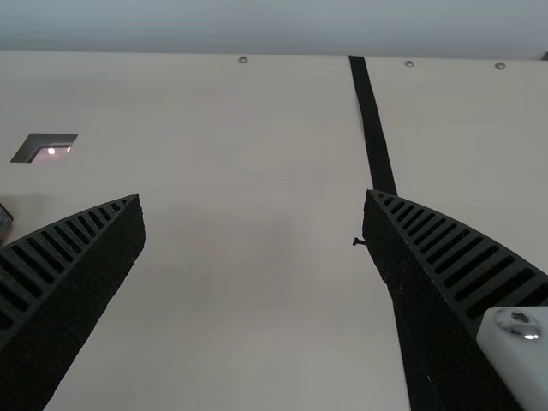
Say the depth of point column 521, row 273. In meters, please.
0.072 meters
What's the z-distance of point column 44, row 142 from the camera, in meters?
0.413 meters
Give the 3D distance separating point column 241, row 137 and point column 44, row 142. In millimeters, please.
245 millimeters
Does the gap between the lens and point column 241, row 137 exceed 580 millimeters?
no
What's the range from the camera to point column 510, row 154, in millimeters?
397 millimeters
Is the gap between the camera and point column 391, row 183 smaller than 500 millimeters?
yes
